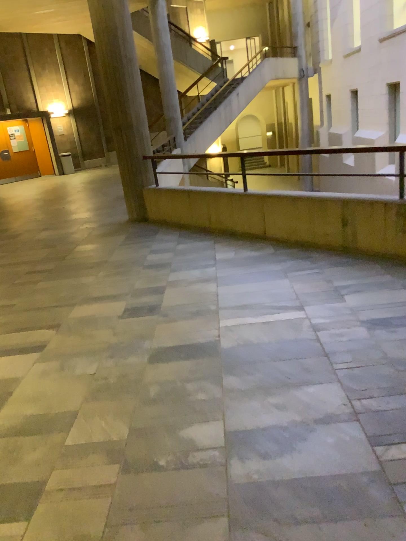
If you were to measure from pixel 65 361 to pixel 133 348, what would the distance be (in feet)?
1.43

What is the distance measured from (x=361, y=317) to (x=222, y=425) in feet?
4.28

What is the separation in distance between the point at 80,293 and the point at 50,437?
197 cm

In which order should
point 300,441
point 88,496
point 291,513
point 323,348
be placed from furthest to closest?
point 323,348 > point 300,441 > point 88,496 > point 291,513

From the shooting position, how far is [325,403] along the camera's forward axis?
84.2 inches

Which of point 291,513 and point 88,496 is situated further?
point 88,496

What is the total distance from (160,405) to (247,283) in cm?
166

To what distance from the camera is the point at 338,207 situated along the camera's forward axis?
4152 mm

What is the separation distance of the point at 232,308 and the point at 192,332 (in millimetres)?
409

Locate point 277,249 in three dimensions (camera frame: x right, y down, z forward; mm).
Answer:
(774, -157, 4625)

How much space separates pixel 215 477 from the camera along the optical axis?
1.78m

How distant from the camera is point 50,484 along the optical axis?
187cm

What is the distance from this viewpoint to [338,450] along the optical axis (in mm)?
1848

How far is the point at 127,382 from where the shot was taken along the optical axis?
254 cm

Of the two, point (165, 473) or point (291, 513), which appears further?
point (165, 473)

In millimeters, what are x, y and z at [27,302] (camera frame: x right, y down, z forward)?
(-1558, 336, 4000)

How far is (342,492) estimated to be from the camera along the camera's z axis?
164cm

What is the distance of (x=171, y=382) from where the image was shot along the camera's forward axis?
2.48m

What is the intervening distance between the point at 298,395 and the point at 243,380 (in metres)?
0.32

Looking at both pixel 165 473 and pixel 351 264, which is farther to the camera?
pixel 351 264

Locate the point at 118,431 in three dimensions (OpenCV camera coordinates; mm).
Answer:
(-400, 797, 2143)

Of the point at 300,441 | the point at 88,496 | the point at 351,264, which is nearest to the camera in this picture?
the point at 88,496

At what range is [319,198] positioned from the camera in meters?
4.33
